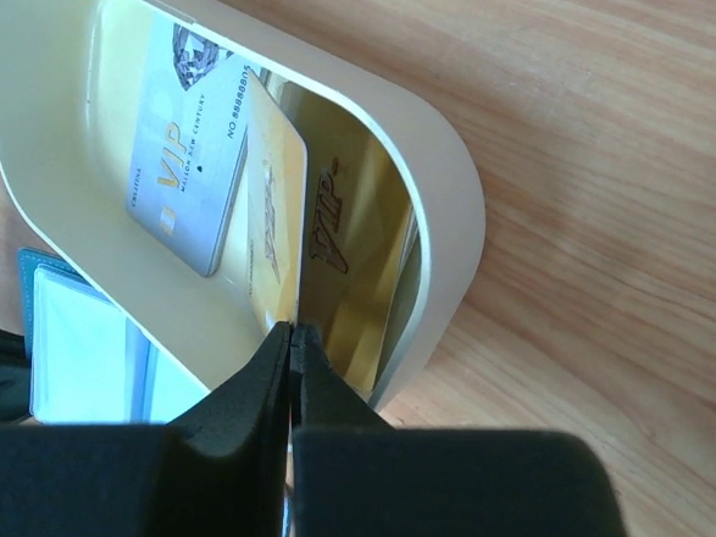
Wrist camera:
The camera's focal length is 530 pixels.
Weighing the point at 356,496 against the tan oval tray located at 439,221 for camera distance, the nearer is the point at 356,496.
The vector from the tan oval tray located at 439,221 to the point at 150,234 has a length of 14.4 centimeters.
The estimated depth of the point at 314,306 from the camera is 15.6 centimeters.
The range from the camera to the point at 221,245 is 19.7 centimeters.
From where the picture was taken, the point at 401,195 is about 14.7 centimeters away.
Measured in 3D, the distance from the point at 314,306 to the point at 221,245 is 6.0 centimeters.
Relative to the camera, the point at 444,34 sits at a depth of 13.7 centimeters.
